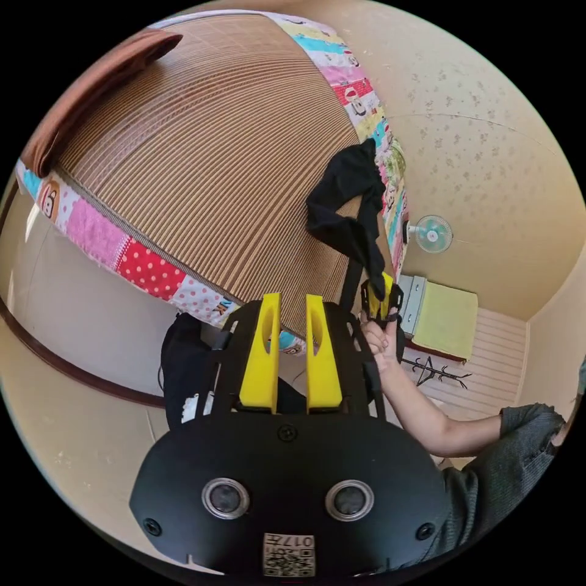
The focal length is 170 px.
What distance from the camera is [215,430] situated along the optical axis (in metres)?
0.044

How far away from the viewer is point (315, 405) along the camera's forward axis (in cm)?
6.0

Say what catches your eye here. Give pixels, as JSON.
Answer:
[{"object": "yellow-green cushion", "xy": [445, 317]}, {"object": "black pants", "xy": [345, 201]}, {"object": "striped bamboo mat", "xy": [213, 152]}, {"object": "brown pillow", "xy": [91, 79]}, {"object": "colourful patchwork sheet", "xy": [128, 250]}, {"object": "small fan", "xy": [432, 232]}]

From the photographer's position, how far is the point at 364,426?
0.046 meters

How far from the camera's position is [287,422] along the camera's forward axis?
0.048m

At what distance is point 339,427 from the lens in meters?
0.047

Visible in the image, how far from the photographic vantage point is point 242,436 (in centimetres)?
4.4
